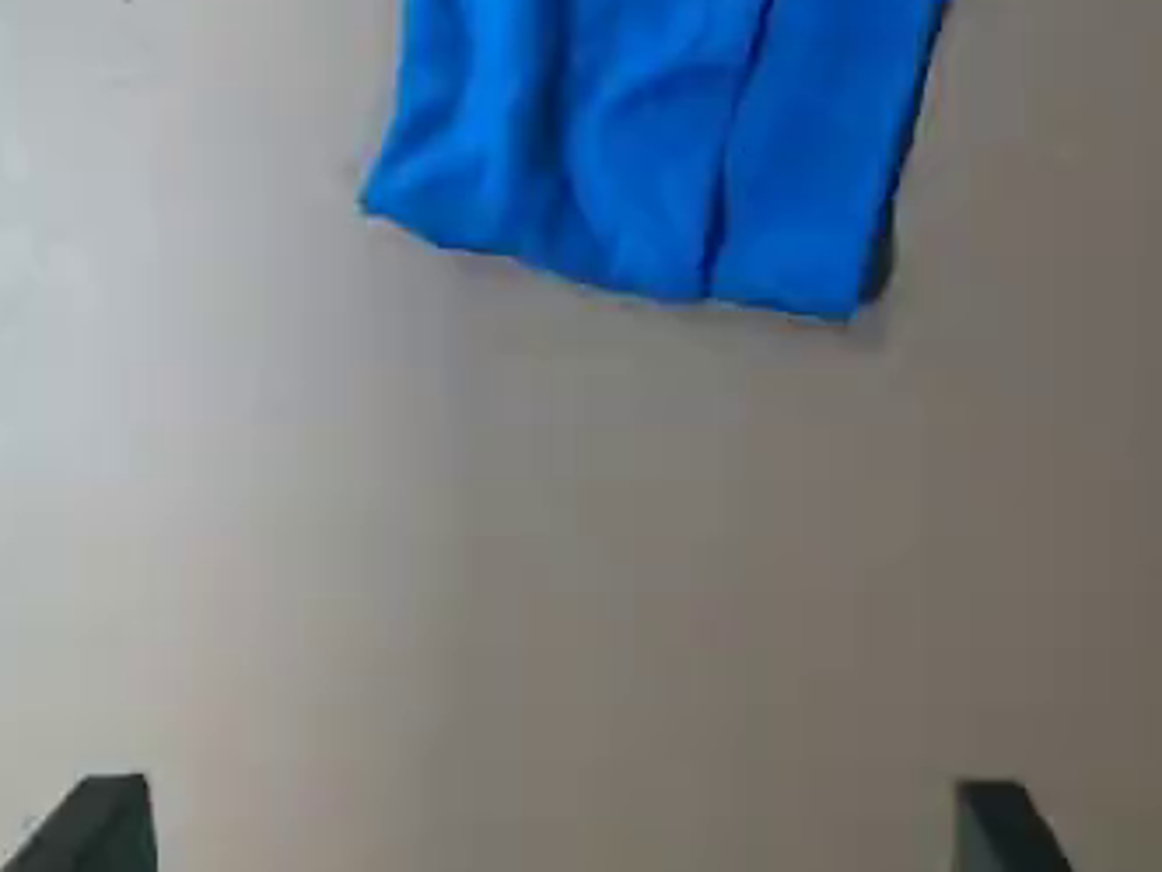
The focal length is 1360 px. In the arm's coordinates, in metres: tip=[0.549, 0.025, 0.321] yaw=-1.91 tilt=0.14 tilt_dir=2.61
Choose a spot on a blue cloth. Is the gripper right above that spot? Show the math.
Blue cloth: at (670, 33)
Going straight down, the gripper lands at: (638, 252)
Offset right in the image ≈ 0.011 m
Offset up in the image ≈ 0.072 m
Image right, in the arm's axes = (cos(yaw), sin(yaw)) = (cos(-1.91), sin(-1.91)) = (-0.333, -0.943)
Image up, in the arm's axes = (-sin(yaw), cos(yaw)) = (0.943, -0.333)
Move = offset right × image right + offset up × image up = 0.011 × (-0.333, -0.943) + 0.072 × (0.943, -0.333) = (0.064, -0.034) m
Goal = tip + move = (0.549, 0.025) + (0.064, -0.034) = (0.613, -0.009) m
Distance to move = √(0.064² + (-0.034)²) = 0.072 m
Lined up (within 0.02 m)? 0.072 ≥ 0.02, so no
